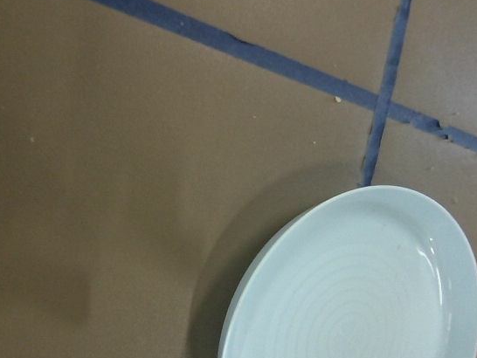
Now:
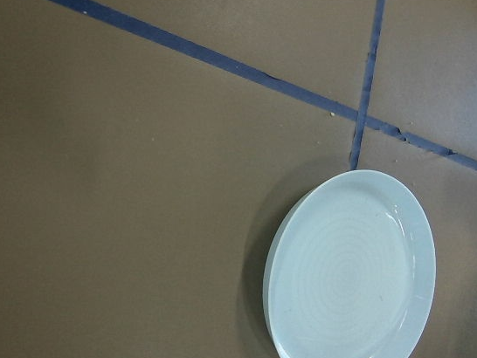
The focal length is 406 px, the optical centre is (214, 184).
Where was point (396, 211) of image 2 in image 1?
[428, 241]
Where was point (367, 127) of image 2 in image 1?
[390, 120]
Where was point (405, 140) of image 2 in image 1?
[447, 138]
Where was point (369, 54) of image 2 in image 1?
[400, 9]
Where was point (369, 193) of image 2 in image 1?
[390, 216]
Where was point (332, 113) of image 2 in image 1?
[337, 98]
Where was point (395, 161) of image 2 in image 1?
[430, 168]
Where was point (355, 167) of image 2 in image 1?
[369, 178]
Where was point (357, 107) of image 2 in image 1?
[377, 90]
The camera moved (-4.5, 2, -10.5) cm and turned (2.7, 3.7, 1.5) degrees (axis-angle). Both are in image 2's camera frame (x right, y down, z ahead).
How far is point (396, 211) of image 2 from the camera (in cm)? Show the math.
Match in image 1: (428, 241)
Lens distortion: small
With the camera's turn undone = (428, 241) rotated by (-2.7, -3.7, -1.5) degrees = (399, 253)
Disparity in y = 253 - 211 = 42 px
Pixels from centre = 253 - 184 = 69 px
Depth = (focal length * move down - pixels from centre * move ahead) / disparity = (406 * 2 - 69 * (-10.5)) / 42 = (812 - (-724.5)) / 42 = 1536.5 / 42 = 36.6 cm
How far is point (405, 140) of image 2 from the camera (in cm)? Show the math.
Match in image 1: (447, 138)
Lens distortion: small
With the camera's turn undone = (447, 138) rotated by (-2.7, -3.7, -1.5) degrees = (411, 153)
Disparity in y = 153 - 140 = 13 px
Pixels from centre = 153 - 184 = -31 px
Depth = (focal length * move down - pixels from centre * move ahead) / disparity = (406 * 2 - (-31) * (-10.5)) / 13 = (812 - 325.5) / 13 = 486.5 / 13 = 37.4 cm
